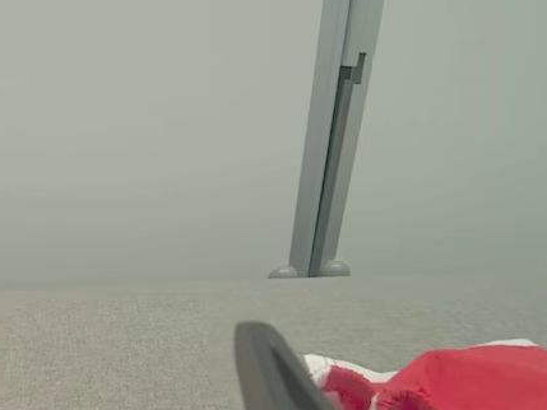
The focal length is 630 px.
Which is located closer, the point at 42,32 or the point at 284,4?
the point at 42,32

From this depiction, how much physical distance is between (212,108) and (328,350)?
15.88 inches

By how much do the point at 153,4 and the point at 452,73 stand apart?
358mm

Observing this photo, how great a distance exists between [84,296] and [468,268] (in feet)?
2.016

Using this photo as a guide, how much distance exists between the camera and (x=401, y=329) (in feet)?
1.450

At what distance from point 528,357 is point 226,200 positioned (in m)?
0.484

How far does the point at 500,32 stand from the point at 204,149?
36.2 centimetres

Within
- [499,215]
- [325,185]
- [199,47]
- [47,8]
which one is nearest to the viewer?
[47,8]

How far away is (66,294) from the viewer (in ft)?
1.455

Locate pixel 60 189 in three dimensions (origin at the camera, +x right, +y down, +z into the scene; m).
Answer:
(-0.245, -0.021, 0.705)

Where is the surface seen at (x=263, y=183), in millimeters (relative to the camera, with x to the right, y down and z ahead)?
(-14, -24, 781)

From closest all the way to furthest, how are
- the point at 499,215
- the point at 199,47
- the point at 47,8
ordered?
the point at 47,8 < the point at 199,47 < the point at 499,215

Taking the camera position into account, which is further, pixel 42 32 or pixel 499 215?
pixel 499 215

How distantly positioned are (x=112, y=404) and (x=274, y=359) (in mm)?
251

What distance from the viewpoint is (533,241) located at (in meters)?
0.929

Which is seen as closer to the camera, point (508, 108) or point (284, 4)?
point (284, 4)

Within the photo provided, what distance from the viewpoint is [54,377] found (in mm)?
335

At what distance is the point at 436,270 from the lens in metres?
0.890

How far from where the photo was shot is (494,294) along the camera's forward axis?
0.524 meters

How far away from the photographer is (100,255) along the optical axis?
2.443ft

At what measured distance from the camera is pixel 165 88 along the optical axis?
71.0cm

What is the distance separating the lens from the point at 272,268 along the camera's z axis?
0.822 metres

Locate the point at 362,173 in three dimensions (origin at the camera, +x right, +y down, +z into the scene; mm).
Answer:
(105, -35, 826)
